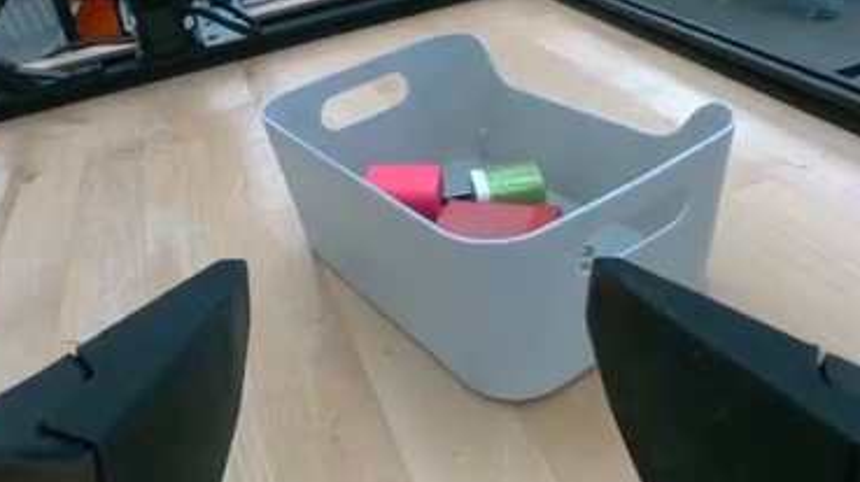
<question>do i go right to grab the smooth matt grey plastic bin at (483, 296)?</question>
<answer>Yes</answer>
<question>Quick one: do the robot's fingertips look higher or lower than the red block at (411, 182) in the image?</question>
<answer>In the image, the robot's fingertips appear lower than the red block at (411, 182).</answer>
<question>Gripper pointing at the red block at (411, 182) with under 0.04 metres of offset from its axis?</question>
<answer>No</answer>
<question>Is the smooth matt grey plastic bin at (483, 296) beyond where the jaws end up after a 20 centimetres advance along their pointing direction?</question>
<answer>No</answer>
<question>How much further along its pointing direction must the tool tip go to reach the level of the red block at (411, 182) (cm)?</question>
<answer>The red block at (411, 182) is 26.4 centimetres ahead.</answer>
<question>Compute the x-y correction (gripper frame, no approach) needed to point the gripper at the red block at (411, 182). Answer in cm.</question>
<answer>You'd move 2.4 centimetres to the right and 9.1 centimetres down.</answer>
